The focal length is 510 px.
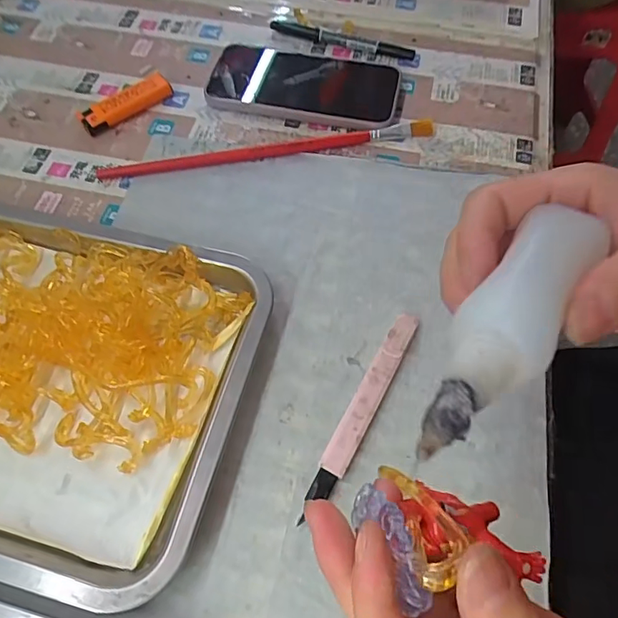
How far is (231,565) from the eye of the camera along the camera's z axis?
0.874 ft

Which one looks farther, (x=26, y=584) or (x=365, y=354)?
(x=365, y=354)

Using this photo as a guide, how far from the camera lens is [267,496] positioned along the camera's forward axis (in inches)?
11.17

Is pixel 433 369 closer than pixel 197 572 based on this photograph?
No

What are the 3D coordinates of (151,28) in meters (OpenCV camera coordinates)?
(-0.158, -0.280, 0.509)

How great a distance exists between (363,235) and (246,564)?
22.7 centimetres

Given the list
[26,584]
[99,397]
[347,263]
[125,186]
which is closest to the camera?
[26,584]

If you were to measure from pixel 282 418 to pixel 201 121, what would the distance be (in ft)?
0.90

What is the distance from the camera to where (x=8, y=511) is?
281 millimetres

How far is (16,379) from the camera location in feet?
1.01

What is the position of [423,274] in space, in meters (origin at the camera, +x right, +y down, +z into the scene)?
(0.079, -0.024, 0.354)

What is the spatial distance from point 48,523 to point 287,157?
0.996ft

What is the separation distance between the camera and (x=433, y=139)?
0.42m

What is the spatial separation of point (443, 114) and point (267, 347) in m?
0.27

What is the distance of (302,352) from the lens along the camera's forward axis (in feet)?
1.07

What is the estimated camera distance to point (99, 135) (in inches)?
16.94

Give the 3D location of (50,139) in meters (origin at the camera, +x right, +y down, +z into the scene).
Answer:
(-0.220, -0.144, 0.433)

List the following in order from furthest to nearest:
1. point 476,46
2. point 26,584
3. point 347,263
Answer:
1. point 476,46
2. point 347,263
3. point 26,584

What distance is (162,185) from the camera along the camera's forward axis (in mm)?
401

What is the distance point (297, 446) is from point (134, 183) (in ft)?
0.81

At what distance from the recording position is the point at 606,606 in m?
0.29

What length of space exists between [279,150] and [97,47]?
9.35 inches

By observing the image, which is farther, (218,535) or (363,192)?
(363,192)
